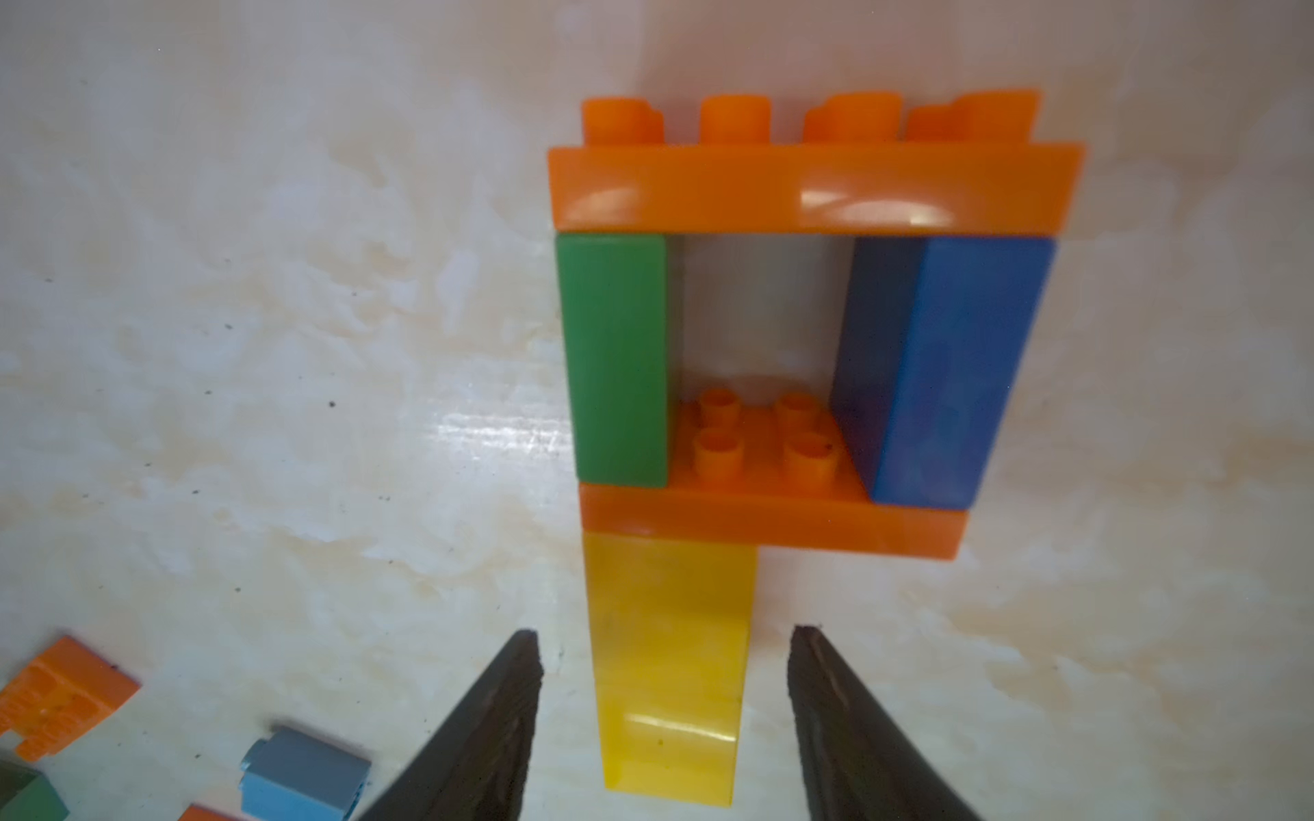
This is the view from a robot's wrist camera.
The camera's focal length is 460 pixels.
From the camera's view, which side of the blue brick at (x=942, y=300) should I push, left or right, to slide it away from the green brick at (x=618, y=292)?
Left.
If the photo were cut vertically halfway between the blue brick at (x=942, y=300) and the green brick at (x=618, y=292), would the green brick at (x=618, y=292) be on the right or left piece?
Left.
